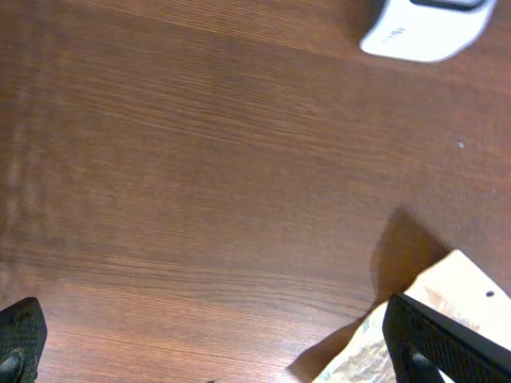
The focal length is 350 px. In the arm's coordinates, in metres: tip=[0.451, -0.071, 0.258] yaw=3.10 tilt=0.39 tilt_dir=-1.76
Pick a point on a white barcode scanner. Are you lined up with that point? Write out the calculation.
White barcode scanner: at (423, 30)
Where the gripper would land: (201, 207)
Error right in the image ≈ 0.193 m
Error up in the image ≈ 0.164 m
Image right, in the arm's axes = (cos(yaw), sin(yaw)) = (cos(3.10), sin(3.10)) = (-0.999, 0.042)
Image up, in the arm's axes = (-sin(yaw), cos(yaw)) = (-0.042, -0.999)
Move = error right * image right + error up * image up = 0.193 * (-0.999, 0.042) + 0.164 * (-0.042, -0.999) = (-0.200, -0.156) m
New position = tip + move = (0.451, -0.071) + (-0.200, -0.156) = (0.251, -0.227) m
Distance to move = sqrt((-0.200)^2 + (-0.156)^2) = 0.254 m
Lined up (within 0.02 m)? 0.254 >= 0.02, so no
